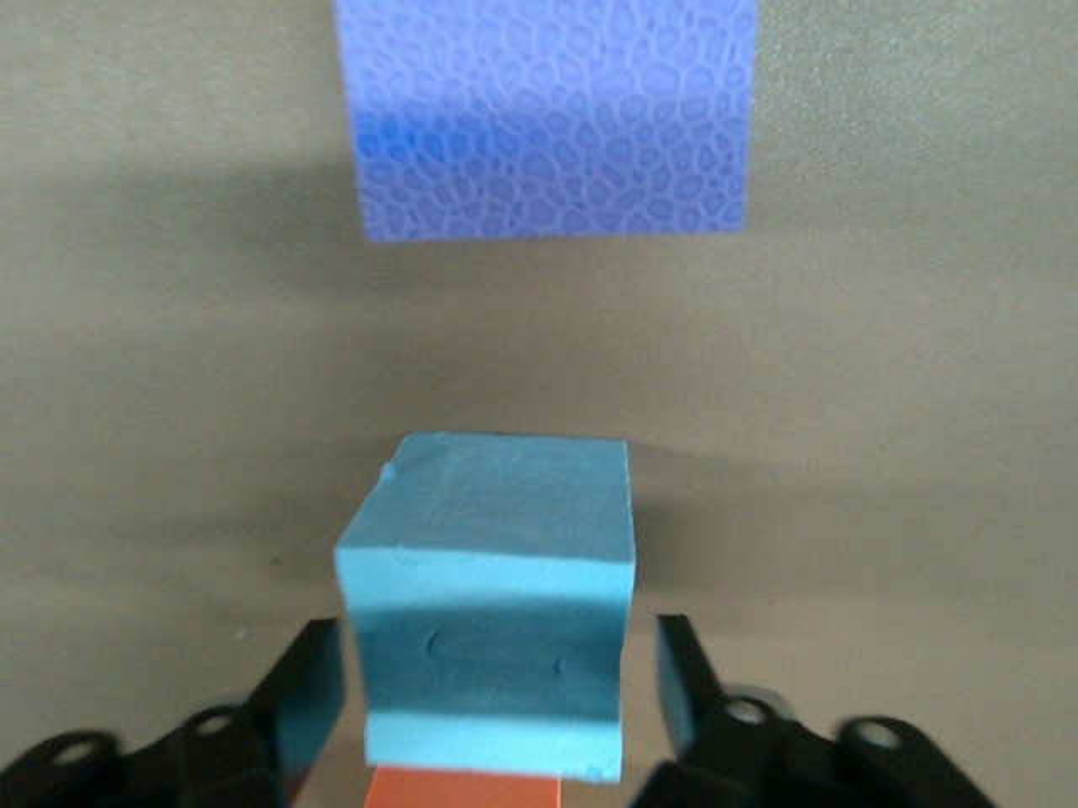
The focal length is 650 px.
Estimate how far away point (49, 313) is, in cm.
18.3
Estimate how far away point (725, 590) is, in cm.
20.0
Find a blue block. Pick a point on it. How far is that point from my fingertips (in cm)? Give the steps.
Where the fingertips would meet: at (500, 643), depth ≈ 16.4 cm
Blue block: at (489, 556), depth ≈ 13.3 cm
Ahead = object depth − fingertip depth = 13.3 − 16.4 = -3.1 cm
Right of the fingertips ≈ 0.0 cm
Down from the fingertips ≈ -2.9 cm
Total distance = √(ahead² + right² + down²) = √((-3.1)² + 0.0² + (-2.9)²) = 4.2 cm
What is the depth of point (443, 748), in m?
0.152
